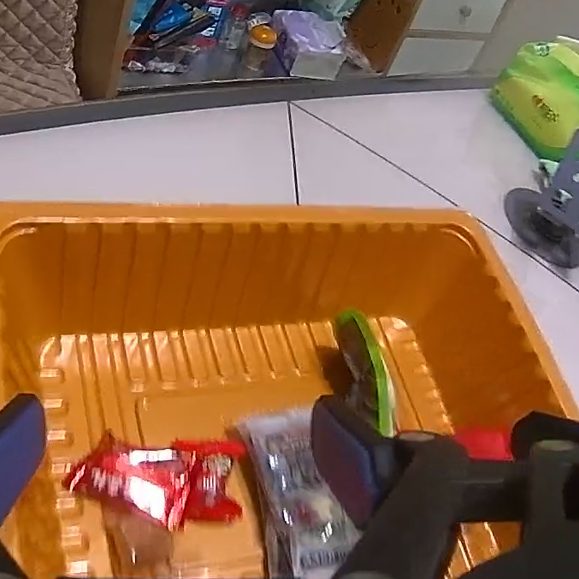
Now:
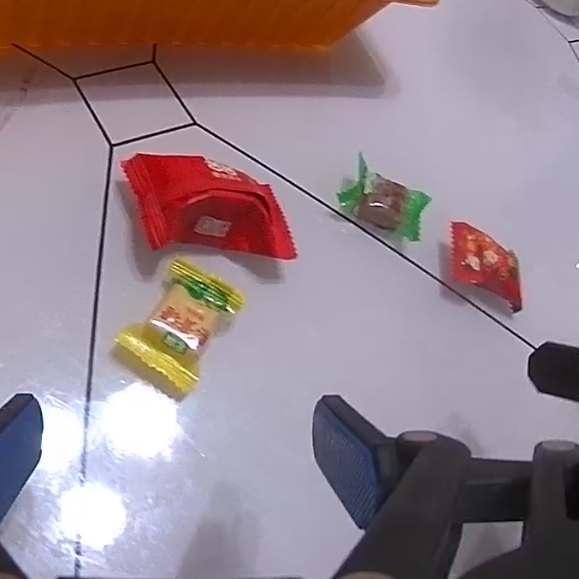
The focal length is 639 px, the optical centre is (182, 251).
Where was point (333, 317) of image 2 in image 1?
out of view
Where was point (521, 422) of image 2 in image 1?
out of view
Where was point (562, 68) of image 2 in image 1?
out of view
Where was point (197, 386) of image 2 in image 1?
out of view
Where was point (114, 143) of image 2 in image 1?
out of view
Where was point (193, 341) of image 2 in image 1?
out of view
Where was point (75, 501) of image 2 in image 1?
out of view
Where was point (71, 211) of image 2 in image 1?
out of view
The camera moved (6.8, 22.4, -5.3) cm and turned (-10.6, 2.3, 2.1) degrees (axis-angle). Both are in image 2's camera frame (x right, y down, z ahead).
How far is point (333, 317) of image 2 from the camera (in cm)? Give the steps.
In image 1: out of view, so can't triangulate
Depth ≈ 26.7 cm
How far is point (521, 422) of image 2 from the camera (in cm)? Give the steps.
In image 1: out of view, so can't triangulate
Depth ≈ 26.1 cm
